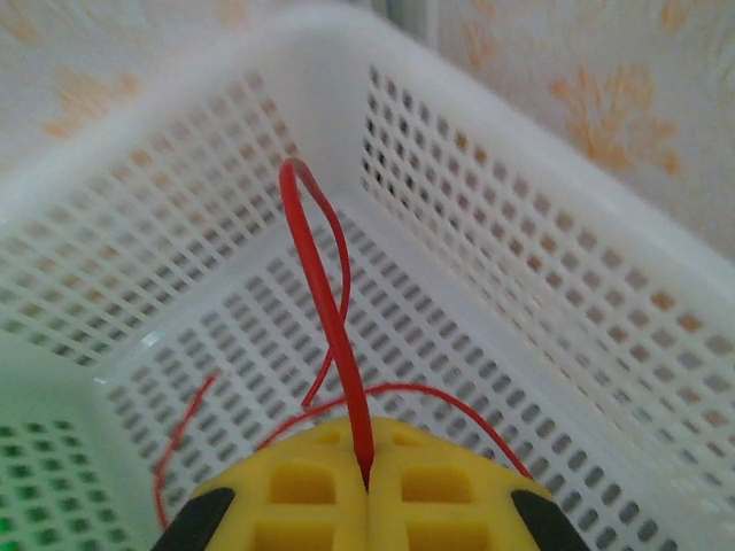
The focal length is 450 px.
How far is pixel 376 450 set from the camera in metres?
0.075

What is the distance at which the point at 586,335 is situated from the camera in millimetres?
187

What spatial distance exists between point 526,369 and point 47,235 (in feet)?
0.743

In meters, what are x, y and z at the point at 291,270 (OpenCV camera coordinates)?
(-0.047, -0.001, 0.261)

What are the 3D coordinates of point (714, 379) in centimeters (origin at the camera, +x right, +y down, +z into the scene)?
(11.9, 3.7, 15.4)

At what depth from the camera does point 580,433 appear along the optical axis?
0.209 metres

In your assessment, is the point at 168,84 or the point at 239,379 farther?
the point at 239,379

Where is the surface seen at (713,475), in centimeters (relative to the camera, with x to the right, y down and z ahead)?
(13.4, 8.0, 17.4)

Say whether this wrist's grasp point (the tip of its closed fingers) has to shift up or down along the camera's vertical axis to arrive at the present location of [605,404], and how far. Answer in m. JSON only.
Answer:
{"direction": "down", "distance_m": 0.025}

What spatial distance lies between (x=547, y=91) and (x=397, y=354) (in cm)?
14.2

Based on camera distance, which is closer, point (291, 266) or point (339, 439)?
point (339, 439)

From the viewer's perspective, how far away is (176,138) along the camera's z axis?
0.659 ft

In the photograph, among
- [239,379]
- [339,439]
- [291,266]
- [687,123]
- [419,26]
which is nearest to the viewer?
[339,439]

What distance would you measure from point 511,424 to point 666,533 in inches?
3.00

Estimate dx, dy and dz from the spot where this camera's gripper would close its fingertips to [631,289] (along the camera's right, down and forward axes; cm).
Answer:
(9.0, -2.9, 6.2)

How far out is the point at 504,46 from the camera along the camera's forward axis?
0.627 feet

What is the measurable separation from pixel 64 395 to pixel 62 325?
0.133 feet

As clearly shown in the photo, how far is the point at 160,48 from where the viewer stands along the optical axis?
0.615 feet

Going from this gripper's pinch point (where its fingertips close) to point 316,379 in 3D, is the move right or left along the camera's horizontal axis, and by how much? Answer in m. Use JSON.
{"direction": "left", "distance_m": 0.030}

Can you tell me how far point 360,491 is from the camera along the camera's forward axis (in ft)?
0.207

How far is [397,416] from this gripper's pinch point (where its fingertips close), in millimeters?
136

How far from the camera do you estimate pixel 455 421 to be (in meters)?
0.220

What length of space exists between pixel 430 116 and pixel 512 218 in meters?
0.055

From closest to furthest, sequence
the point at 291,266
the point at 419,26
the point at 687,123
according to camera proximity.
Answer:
the point at 687,123 < the point at 419,26 < the point at 291,266

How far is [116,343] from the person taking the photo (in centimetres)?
24.3

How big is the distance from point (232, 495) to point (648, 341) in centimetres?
15.7

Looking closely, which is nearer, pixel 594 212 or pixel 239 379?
pixel 594 212
